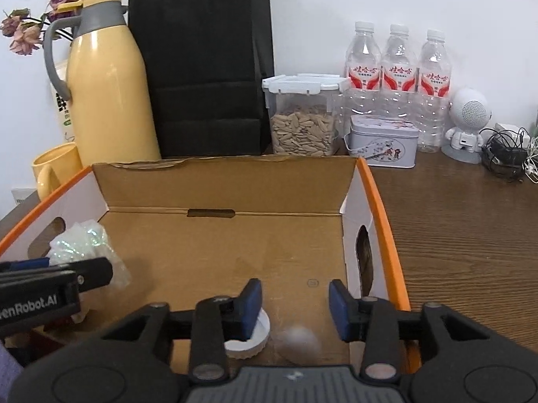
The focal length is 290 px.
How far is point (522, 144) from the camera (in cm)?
42.1
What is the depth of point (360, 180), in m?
0.26
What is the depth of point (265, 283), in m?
0.24
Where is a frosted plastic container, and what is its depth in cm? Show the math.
Pixel: (303, 103)
Endpoints: (268, 112), (340, 116)
Apparent size = √((340 - 268)² + (116 - 112)²) = 72 px
Actual size ≈ 11.0 cm
Distance from the camera = focal length · actual size / apparent size = 290 · 11.0 / 72 = 44.3 cm
